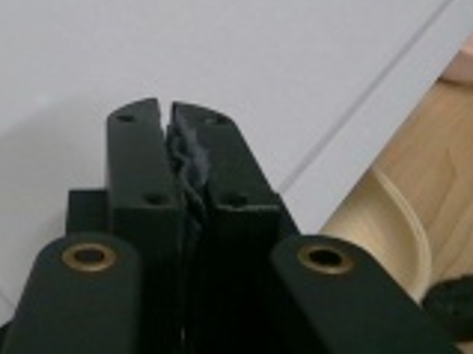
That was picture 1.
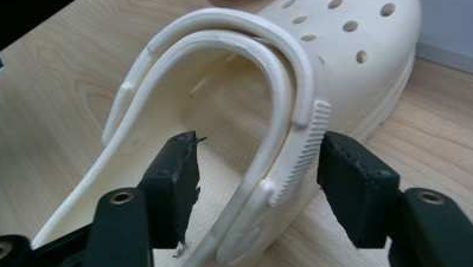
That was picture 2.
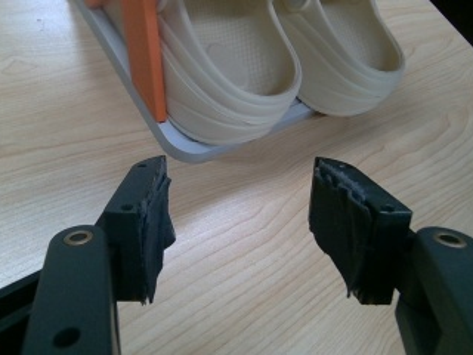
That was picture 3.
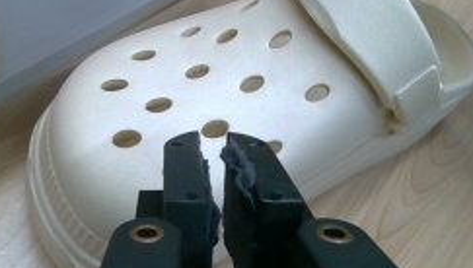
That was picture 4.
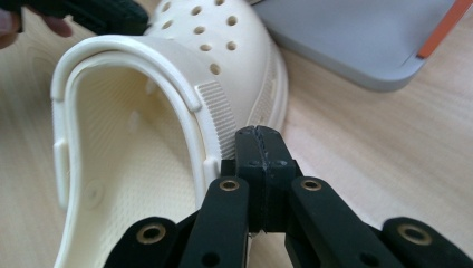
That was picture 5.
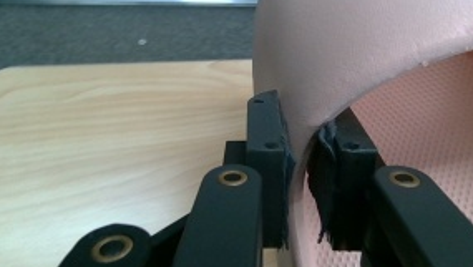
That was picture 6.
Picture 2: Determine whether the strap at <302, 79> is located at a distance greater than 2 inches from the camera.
Yes
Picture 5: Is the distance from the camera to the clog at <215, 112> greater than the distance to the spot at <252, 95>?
No
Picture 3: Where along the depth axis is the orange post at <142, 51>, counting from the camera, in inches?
7.4 inches
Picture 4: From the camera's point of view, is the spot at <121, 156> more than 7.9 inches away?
No
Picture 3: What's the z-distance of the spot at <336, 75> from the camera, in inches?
9.6 inches
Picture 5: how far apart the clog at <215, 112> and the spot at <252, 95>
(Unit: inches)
1.7 inches
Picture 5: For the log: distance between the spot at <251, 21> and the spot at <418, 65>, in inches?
4.6 inches
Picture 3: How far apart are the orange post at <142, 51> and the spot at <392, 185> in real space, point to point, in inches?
9.3 inches
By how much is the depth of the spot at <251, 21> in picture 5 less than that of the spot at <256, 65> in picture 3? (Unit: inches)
2.6 inches
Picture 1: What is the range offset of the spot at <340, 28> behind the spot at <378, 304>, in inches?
3.6 inches
